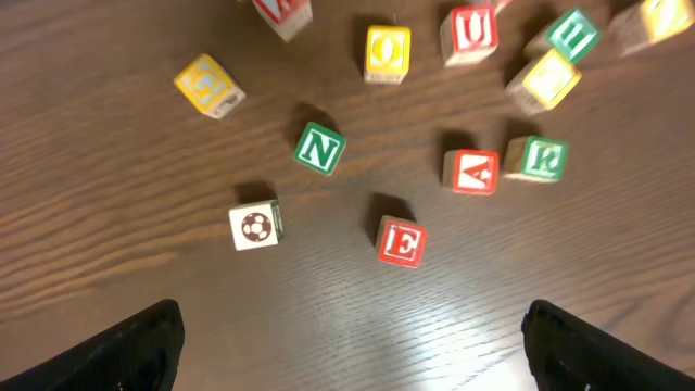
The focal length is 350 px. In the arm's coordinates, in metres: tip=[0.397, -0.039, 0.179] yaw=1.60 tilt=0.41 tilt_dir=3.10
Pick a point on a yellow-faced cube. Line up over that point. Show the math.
Yellow-faced cube: pixel (546, 80)
Going straight down, the gripper lands at: (341, 227)
Gap right in the picture ≈ 0.142 m
Gap up in the picture ≈ 0.109 m
Picture right, in the arm's axes = (cos(yaw), sin(yaw)) = (cos(1.60), sin(1.60)) = (-0.029, 1.000)
Picture up, in the arm's axes = (-sin(yaw), cos(yaw)) = (-1.000, -0.029)
Move = gap right × picture right + gap up × picture up = 0.142 × (-0.029, 1.000) + 0.109 × (-1.000, -0.029) = (-0.113, 0.139) m
Goal = tip + move = (0.397, -0.039) + (-0.113, 0.139) = (0.284, 0.100) m
Distance to move = √((-0.113)² + 0.139²) = 0.179 m
Already lined up (within 0.02 m)? 0.179 ≥ 0.02, so no
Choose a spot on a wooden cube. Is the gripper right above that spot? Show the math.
Wooden cube: pixel (206, 85)
Going straight down, the gripper lands at: (341, 227)
Gap right in the picture ≈ -0.094 m
Gap up in the picture ≈ 0.102 m
Picture right, in the arm's axes = (cos(yaw), sin(yaw)) = (cos(1.60), sin(1.60)) = (-0.029, 1.000)
Picture up, in the arm's axes = (-sin(yaw), cos(yaw)) = (-1.000, -0.029)
Move = gap right × picture right + gap up × picture up = -0.094 × (-0.029, 1.000) + 0.102 × (-1.000, -0.029) = (-0.099, -0.097) m
Goal = tip + move = (0.397, -0.039) + (-0.099, -0.097) = (0.298, -0.136) m
Distance to move = √((-0.099)² + (-0.097)²) = 0.139 m
Lined up (within 0.02 m)? 0.139 ≥ 0.02, so no
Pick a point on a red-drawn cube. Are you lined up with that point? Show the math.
Red-drawn cube: pixel (402, 240)
Going straight down, the gripper lands at: (341, 227)
Gap right in the picture ≈ 0.044 m
Gap up in the picture ≈ -0.005 m
Picture right, in the arm's axes = (cos(yaw), sin(yaw)) = (cos(1.60), sin(1.60)) = (-0.029, 1.000)
Picture up, in the arm's axes = (-sin(yaw), cos(yaw)) = (-1.000, -0.029)
Move = gap right × picture right + gap up × picture up = 0.044 × (-0.029, 1.000) + (-0.005) × (-1.000, -0.029) = (0.004, 0.044) m
Goal = tip + move = (0.397, -0.039) + (0.004, 0.044) = (0.401, 0.005) m
Distance to move = √(0.004² + 0.044²) = 0.044 m
Lined up (within 0.02 m)? 0.044 ≥ 0.02, so no
